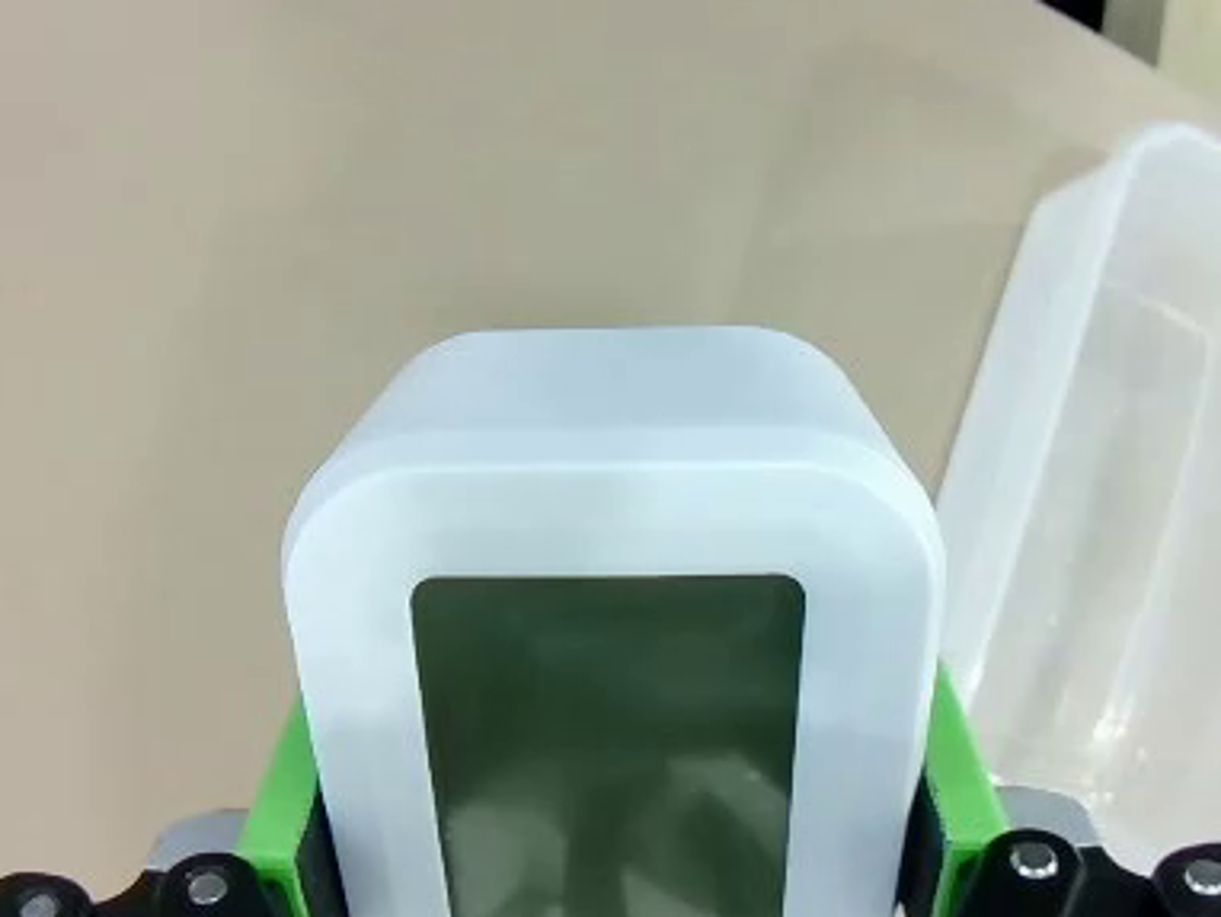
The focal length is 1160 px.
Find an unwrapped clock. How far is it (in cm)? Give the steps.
Location: (615, 694)
Endpoints: (311, 718), (927, 704)
Size in the image = √((927 − 311)² + (718 − 704)²) = 616 px
Real size ≈ 6.1 cm
Distance from the camera = focal length × real size ÷ size in the image = 1160 × 6.1 ÷ 616 = 11.5 cm
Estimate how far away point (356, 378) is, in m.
0.478
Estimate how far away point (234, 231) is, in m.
0.466
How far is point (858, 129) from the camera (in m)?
0.529
